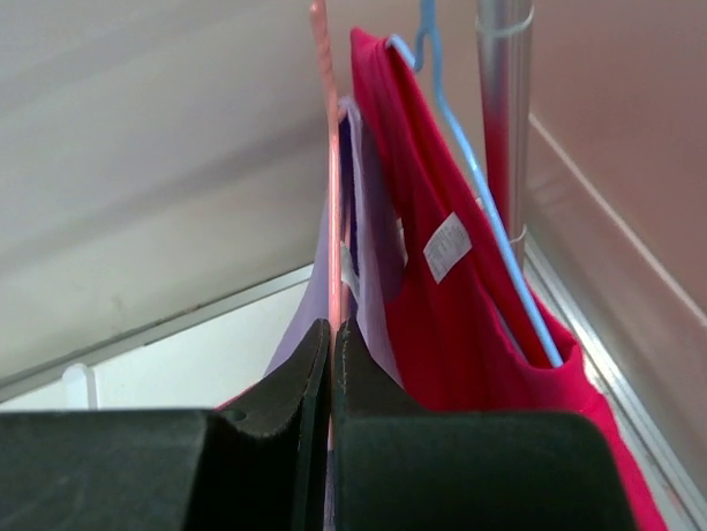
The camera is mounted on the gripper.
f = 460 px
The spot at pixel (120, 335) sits 662 millimeters from the camera.
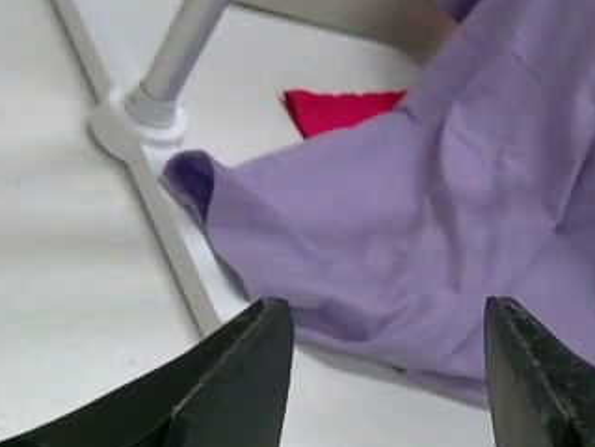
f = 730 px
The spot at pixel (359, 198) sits 594 millimeters from the camera.
